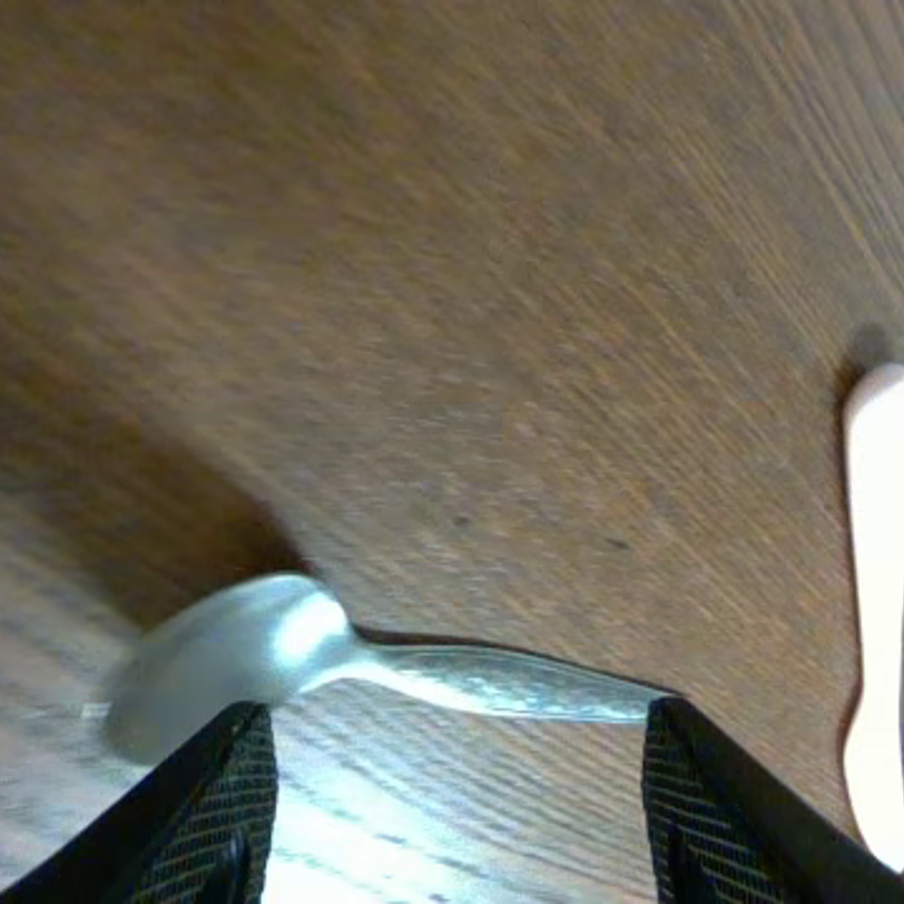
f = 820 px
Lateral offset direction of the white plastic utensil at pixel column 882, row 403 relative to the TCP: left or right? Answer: right
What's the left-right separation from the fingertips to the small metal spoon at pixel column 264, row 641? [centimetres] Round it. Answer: left 3 centimetres
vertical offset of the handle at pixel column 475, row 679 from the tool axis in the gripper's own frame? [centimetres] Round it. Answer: down 3 centimetres
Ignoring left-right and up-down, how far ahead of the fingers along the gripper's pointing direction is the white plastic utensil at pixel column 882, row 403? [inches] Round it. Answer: approximately 4 inches
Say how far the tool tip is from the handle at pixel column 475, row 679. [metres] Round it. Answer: approximately 0.05 metres
